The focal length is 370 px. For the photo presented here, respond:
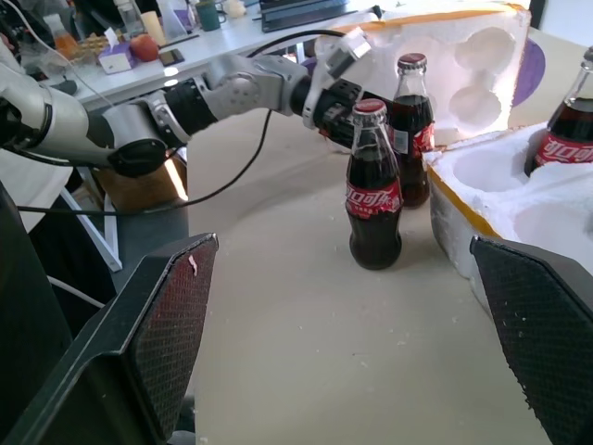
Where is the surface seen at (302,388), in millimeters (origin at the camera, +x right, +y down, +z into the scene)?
(9, 146, 320)

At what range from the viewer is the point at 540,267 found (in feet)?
0.237

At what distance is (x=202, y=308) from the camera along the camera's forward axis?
0.086 m

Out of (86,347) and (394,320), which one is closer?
(86,347)

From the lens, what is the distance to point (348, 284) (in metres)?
0.394

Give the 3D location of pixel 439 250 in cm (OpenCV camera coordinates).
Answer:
(16.2, 3.1, 40.3)

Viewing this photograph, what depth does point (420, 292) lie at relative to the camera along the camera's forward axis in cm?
37.1

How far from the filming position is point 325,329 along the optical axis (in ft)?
1.177

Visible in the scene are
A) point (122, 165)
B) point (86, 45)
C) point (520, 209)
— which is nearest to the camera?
point (520, 209)

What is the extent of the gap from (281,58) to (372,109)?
19.8cm

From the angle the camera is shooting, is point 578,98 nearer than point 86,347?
No

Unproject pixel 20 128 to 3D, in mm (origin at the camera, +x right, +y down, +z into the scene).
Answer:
(-250, -87, 333)

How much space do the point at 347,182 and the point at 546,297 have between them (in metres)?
0.280

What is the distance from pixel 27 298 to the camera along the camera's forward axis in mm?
282

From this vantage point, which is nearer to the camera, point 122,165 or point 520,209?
point 520,209

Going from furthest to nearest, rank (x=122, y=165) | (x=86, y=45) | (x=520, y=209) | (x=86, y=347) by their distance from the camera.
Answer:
(x=86, y=45)
(x=122, y=165)
(x=520, y=209)
(x=86, y=347)

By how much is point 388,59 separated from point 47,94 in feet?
1.251

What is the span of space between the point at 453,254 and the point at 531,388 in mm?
316

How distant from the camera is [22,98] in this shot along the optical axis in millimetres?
330

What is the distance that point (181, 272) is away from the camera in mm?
75

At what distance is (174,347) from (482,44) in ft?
1.650

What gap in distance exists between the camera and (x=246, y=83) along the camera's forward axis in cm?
42.2
